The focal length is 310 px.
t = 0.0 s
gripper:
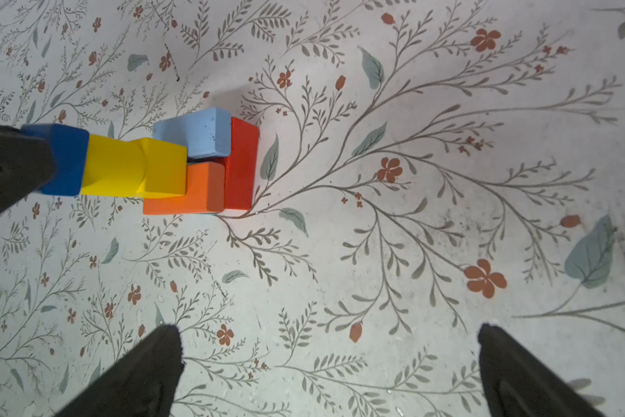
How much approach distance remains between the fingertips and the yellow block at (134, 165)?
About 9.4 centimetres.

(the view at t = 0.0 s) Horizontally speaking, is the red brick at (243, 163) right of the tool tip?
No.

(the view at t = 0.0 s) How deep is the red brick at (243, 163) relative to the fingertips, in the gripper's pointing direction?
About 14.2 centimetres.

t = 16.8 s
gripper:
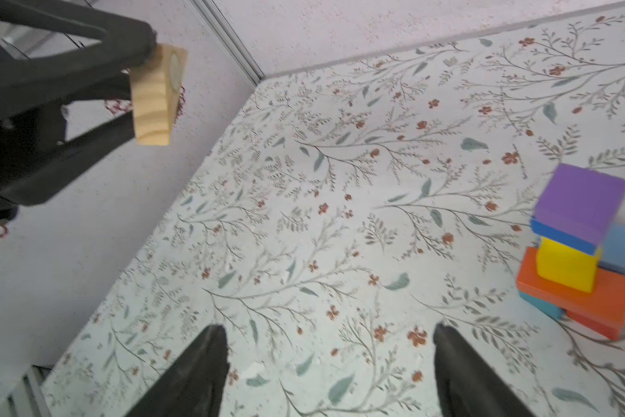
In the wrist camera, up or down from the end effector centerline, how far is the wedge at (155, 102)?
Up 5.1 centimetres.

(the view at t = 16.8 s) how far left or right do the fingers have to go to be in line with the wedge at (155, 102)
Left 7.2 centimetres.

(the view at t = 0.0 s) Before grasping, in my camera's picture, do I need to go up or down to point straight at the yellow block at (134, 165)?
Up.

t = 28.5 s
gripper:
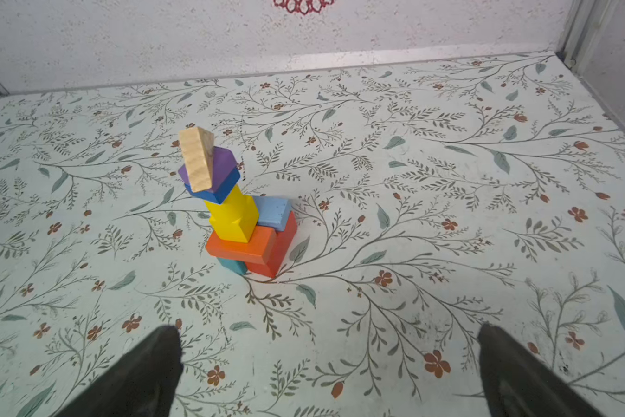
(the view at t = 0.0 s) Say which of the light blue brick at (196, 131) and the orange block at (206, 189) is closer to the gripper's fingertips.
The orange block.

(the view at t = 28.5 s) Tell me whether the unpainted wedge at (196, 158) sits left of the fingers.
Yes.

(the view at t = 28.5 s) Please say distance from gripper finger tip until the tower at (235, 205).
About 18.6 centimetres.

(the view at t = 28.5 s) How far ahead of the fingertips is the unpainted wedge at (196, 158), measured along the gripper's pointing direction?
About 13.2 centimetres.

